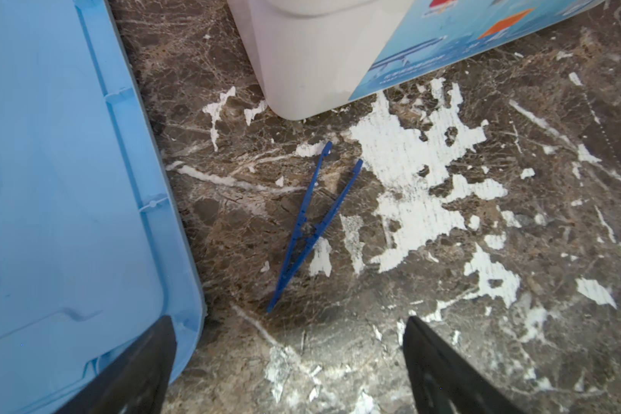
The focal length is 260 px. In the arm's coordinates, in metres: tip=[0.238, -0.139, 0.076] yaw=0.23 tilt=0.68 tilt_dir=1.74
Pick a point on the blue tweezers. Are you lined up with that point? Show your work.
Blue tweezers: at (290, 267)
Spot straight below the gripper: (279, 296)
Offset right in the image ≈ 0.007 m
Offset up in the image ≈ 0.016 m
Image right, in the arm's axes = (cos(yaw), sin(yaw)) = (cos(0.23), sin(0.23)) = (0.974, 0.228)
Image up, in the arm's axes = (-sin(yaw), cos(yaw)) = (-0.228, 0.974)
Move = offset right · image right + offset up · image up = 0.007 · (0.974, 0.228) + 0.016 · (-0.228, 0.974) = (0.003, 0.017) m
New position = tip + move = (0.238, -0.139) + (0.003, 0.017) = (0.241, -0.122) m
Distance to move = √(0.003² + 0.017²) = 0.017 m
Lined up (within 0.02 m)? 0.017 < 0.02, so yes
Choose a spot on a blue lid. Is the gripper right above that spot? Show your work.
Blue lid: at (49, 192)
Spot straight below the gripper: (279, 296)
Offset right in the image ≈ -0.144 m
Offset up in the image ≈ 0.059 m
Image right, in the arm's axes = (cos(yaw), sin(yaw)) = (cos(0.23), sin(0.23)) = (0.974, 0.228)
Image up, in the arm's axes = (-sin(yaw), cos(yaw)) = (-0.228, 0.974)
Move = offset right · image right + offset up · image up = -0.144 · (0.974, 0.228) + 0.059 · (-0.228, 0.974) = (-0.154, 0.025) m
New position = tip + move = (0.238, -0.139) + (-0.154, 0.025) = (0.084, -0.114) m
Distance to move = √((-0.154)² + 0.025²) = 0.156 m
Lined up (within 0.02 m)? 0.156 ≥ 0.02, so no
